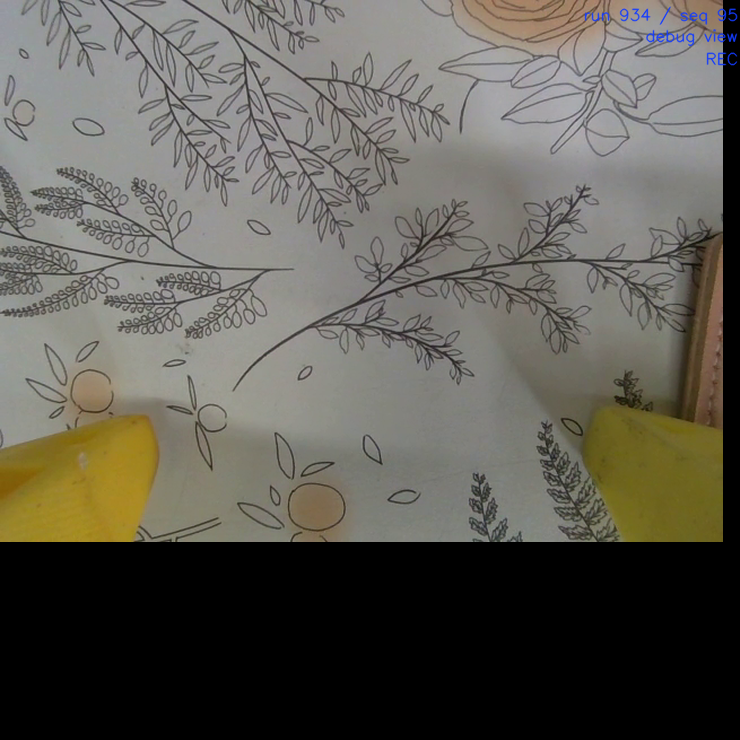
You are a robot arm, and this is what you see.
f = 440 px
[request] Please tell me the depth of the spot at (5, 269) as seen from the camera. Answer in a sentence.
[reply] In camera coordinates, the spot at (5, 269) has a depth of 10.3 cm.
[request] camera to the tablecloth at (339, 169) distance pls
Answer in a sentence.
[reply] From where the picture was taken, the tablecloth at (339, 169) is about 9.7 cm away.
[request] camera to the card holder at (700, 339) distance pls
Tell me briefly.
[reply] The depth of the card holder at (700, 339) is 8.9 cm.
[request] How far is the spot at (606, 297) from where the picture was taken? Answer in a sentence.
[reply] The spot at (606, 297) lies at roughly 9.2 cm from the camera.
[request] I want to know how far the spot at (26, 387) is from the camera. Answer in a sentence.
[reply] The z-distance from the camera to the spot at (26, 387) is 10.3 cm.
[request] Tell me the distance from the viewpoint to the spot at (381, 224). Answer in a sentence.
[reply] The image puts the spot at (381, 224) at a depth of 9.6 cm.
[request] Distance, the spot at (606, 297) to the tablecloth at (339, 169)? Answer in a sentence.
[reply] distance from the spot at (606, 297) to the tablecloth at (339, 169) is roughly 6.3 cm
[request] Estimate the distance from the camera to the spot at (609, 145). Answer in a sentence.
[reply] Along the camera's viewing axis, the spot at (609, 145) is 9.3 cm out.
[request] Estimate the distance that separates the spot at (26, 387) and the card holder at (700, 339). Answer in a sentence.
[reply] The spot at (26, 387) and the card holder at (700, 339) sit about 15.0 cm from each other.
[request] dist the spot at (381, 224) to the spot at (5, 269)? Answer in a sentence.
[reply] The vector from the spot at (381, 224) to the spot at (5, 269) has a length of 9.0 cm.
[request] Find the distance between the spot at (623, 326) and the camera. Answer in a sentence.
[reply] In this image, the depth of the spot at (623, 326) is roughly 9.2 cm.
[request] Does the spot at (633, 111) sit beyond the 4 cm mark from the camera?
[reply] Yes.
